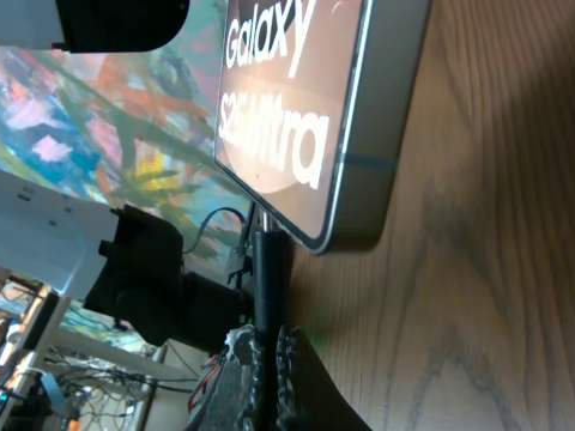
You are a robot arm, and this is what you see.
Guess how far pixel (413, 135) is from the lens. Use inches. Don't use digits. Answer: Fourteen inches
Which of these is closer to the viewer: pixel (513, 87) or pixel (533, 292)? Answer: Pixel (533, 292)
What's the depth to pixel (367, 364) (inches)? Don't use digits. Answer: Eleven inches
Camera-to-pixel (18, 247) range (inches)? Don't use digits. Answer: Ten inches
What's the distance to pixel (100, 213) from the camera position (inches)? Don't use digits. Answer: Eleven inches
